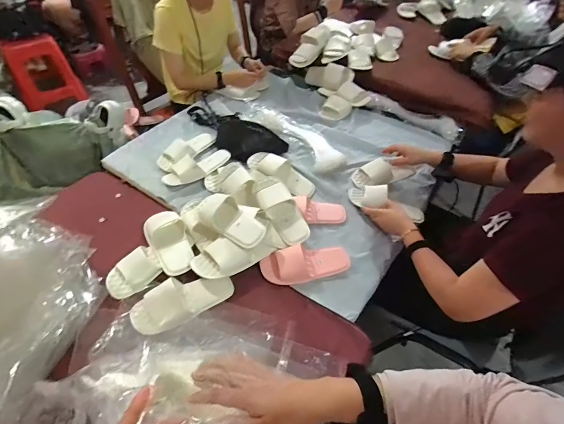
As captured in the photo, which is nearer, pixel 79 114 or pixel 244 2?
pixel 79 114

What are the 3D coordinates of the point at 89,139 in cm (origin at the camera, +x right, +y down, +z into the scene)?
(-71.2, -26.9, 118.8)

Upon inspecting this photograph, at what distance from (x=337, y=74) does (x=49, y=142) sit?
3.691 feet

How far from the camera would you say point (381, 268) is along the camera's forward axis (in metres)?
0.859

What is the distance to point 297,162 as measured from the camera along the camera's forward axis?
104.2 centimetres

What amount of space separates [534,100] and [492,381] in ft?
1.721

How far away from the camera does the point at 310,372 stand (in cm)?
67.1

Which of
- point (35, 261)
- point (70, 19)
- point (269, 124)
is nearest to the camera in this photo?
point (35, 261)

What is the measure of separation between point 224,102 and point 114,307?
2.780 feet

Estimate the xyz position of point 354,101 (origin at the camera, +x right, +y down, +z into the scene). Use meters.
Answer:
(0.286, -0.437, 1.273)

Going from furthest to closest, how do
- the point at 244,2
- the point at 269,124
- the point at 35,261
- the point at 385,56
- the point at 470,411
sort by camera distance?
1. the point at 244,2
2. the point at 385,56
3. the point at 269,124
4. the point at 35,261
5. the point at 470,411

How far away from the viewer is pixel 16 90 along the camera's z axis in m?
1.921

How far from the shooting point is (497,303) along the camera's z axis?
2.092ft

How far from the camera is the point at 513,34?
1298mm

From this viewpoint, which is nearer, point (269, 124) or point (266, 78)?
point (269, 124)

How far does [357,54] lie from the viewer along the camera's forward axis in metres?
1.314

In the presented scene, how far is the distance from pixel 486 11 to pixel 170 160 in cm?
151.2

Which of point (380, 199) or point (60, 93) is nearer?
point (380, 199)

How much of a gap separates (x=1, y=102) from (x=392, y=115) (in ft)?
4.689

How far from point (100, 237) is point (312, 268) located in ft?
1.892

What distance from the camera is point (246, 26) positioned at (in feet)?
5.528

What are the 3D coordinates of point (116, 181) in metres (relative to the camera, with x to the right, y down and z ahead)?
(-0.514, -0.096, 0.997)

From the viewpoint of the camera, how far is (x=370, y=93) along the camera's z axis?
1261 mm
